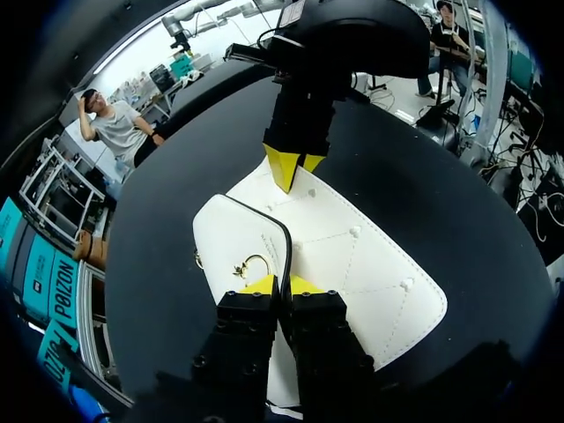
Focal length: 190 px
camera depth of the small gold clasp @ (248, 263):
139 millimetres
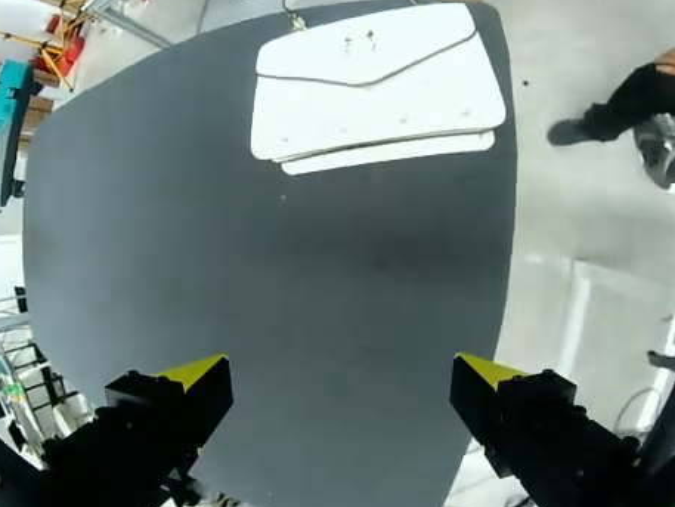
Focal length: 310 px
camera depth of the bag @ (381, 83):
206 millimetres
